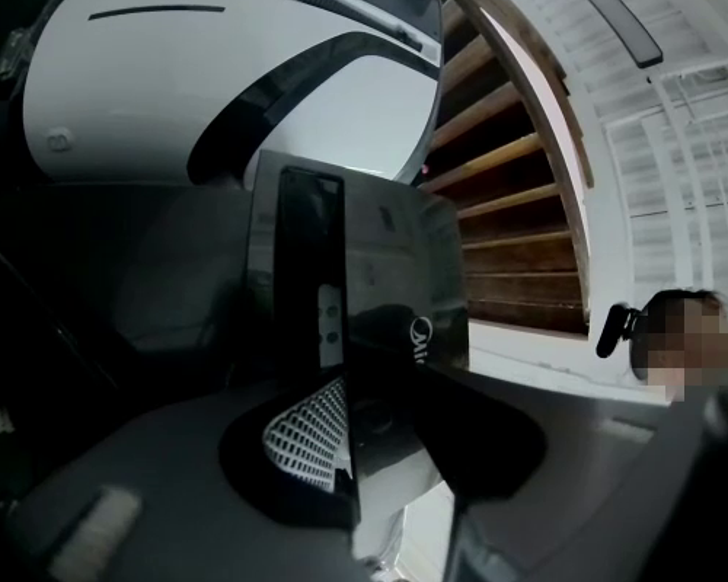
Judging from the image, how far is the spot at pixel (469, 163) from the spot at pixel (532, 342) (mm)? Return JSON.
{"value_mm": 1381}
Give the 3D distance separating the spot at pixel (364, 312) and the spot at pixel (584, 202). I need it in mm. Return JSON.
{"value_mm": 1700}
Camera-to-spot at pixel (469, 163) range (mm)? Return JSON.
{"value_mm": 1105}
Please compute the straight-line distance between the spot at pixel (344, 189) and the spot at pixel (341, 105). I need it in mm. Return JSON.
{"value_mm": 317}
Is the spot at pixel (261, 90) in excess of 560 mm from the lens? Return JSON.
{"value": false}
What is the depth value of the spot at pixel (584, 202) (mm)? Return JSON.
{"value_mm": 921}
